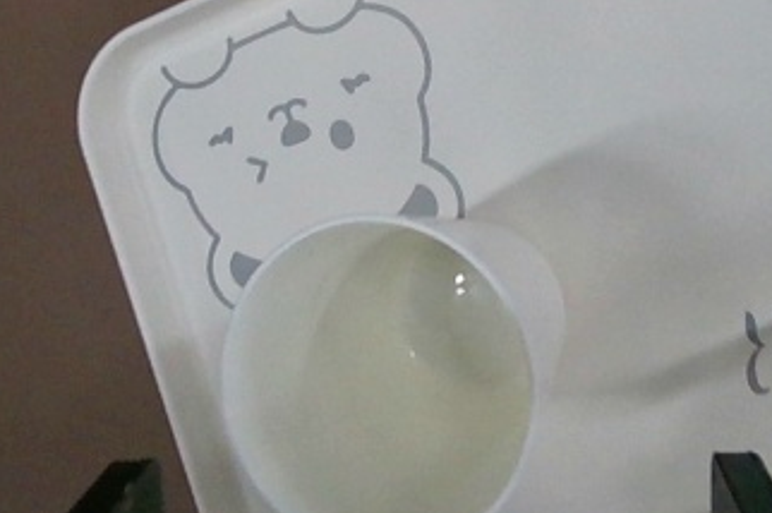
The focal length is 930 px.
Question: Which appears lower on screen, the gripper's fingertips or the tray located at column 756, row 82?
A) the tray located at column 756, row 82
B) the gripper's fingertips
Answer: B) the gripper's fingertips

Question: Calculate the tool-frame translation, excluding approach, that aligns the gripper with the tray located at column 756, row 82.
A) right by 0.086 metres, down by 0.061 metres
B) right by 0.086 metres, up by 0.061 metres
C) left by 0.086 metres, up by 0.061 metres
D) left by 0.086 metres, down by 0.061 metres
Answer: B) right by 0.086 metres, up by 0.061 metres

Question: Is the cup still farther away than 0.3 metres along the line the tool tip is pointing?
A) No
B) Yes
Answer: A) No

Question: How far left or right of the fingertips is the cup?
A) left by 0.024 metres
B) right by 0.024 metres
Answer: A) left by 0.024 metres

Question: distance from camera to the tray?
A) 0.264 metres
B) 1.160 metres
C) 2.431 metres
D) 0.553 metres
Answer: A) 0.264 metres

